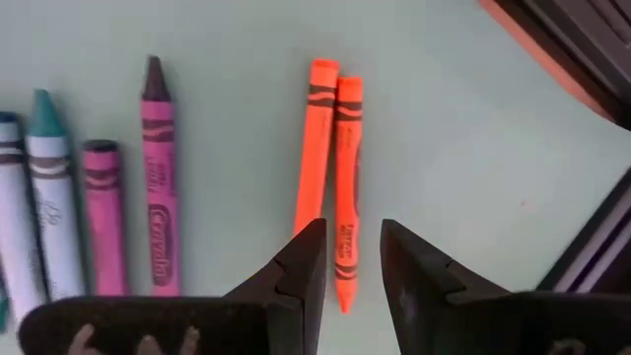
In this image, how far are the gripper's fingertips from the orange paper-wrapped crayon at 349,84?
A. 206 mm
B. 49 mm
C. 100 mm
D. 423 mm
B. 49 mm
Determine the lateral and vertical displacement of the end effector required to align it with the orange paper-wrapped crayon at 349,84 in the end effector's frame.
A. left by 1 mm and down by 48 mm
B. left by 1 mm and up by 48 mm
B. left by 1 mm and up by 48 mm
